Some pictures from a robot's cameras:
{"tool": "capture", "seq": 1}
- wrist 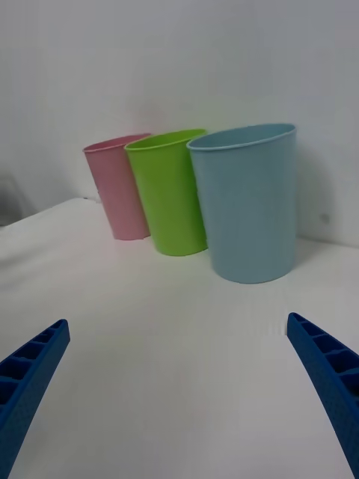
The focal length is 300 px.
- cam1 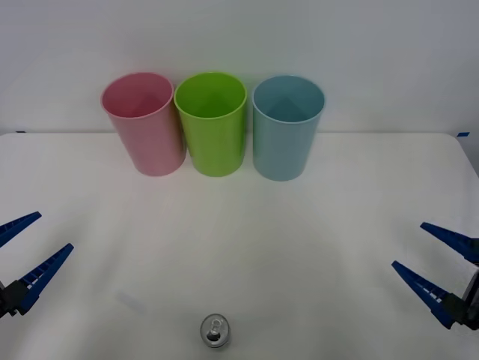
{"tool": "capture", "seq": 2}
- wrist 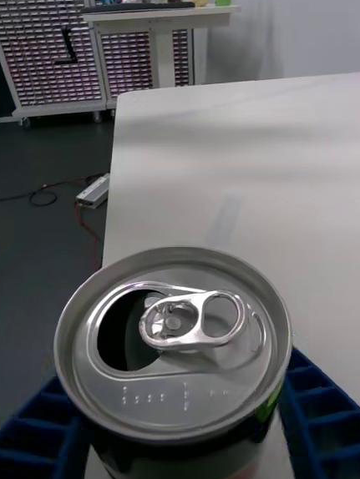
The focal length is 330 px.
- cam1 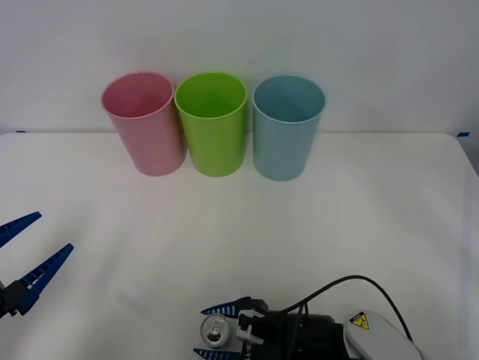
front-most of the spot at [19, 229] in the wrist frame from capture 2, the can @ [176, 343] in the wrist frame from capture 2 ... The can @ [176, 343] in the wrist frame from capture 2.
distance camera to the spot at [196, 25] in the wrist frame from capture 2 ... 135.7 centimetres.
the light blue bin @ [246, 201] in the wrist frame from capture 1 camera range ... 41.2 centimetres.
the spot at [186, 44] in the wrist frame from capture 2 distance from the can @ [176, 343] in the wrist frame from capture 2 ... 341.9 centimetres.
